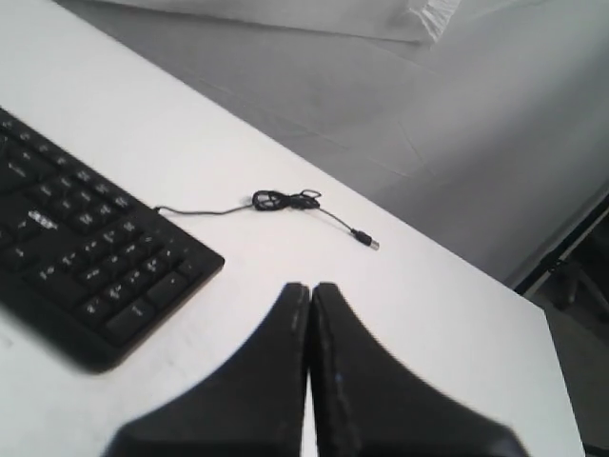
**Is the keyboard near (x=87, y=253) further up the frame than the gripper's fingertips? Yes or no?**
Yes.

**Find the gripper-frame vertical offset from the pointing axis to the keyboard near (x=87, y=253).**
Down by 6.3 cm.

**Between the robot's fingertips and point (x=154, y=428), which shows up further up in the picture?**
The robot's fingertips.

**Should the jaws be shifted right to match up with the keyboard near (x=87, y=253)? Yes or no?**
No.

